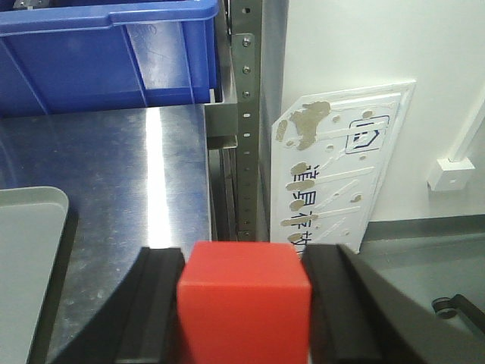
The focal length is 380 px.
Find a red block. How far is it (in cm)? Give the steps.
Position in the image: (244, 304)
Opposite edges: (177, 302), (311, 302)
Size in the image = 311 - 177 = 134 px
Physical size ≈ 3.2 cm
Depth = focal length * physical size / size in the image = 380 * 3.2 / 134 = 9.1 cm
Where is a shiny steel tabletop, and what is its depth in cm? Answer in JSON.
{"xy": [152, 159], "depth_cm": 43.7}
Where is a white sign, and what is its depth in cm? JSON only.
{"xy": [341, 167], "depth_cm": 92.0}
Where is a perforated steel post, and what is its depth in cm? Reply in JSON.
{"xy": [246, 114], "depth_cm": 70.5}
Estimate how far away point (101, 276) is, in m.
0.334
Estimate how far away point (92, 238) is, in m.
0.362
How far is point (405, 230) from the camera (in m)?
1.220
